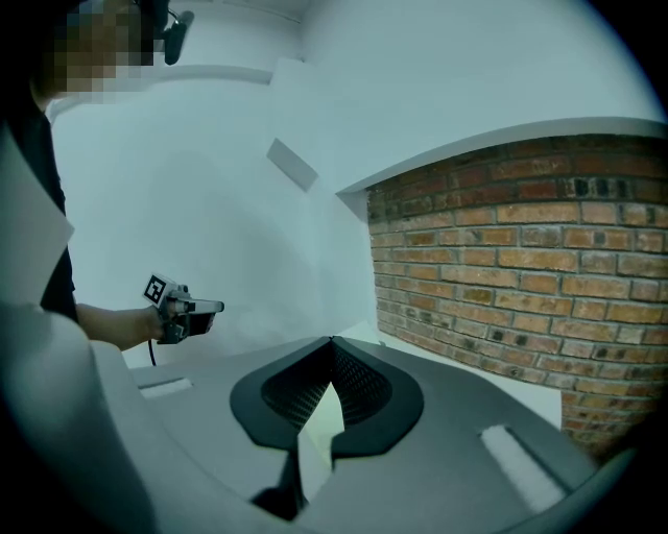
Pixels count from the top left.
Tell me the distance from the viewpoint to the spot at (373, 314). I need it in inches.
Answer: 29.3 in, roughly.
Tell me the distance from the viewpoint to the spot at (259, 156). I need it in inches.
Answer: Approximately 22.5 in.
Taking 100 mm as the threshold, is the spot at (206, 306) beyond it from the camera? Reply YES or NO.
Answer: YES
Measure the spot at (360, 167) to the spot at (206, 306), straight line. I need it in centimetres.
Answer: I'd say 58.0 cm.
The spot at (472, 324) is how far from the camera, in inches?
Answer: Estimated at 15.3 in.
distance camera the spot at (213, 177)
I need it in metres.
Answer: The camera is 0.485 m from the spot at (213, 177).
